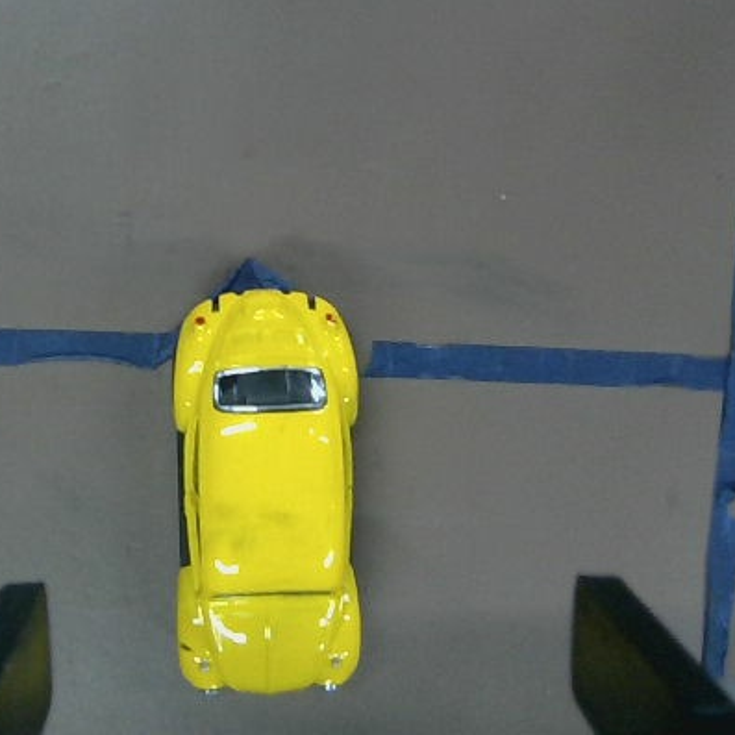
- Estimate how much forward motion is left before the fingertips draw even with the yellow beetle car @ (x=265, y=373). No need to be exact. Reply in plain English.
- The remaining forward travel before the fingers are even with the yellow beetle car @ (x=265, y=373) is 5 cm.
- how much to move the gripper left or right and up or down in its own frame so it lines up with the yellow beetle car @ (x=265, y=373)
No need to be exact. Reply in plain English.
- The alignment correction needed for the yellow beetle car @ (x=265, y=373) in the gripper's own frame is 1 cm to the left and 4 cm up.
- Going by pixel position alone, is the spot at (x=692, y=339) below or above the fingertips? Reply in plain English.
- The spot at (x=692, y=339) appears above the fingertips in the camera image.
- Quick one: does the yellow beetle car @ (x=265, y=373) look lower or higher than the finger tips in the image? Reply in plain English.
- In the image, the yellow beetle car @ (x=265, y=373) appears higher than the finger tips.
